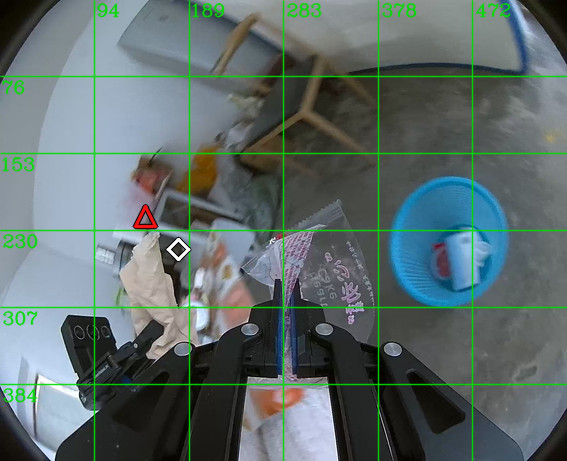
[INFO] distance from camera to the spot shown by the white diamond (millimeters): 1969
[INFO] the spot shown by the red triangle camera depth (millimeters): 924
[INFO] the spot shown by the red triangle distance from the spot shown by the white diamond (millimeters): 1140
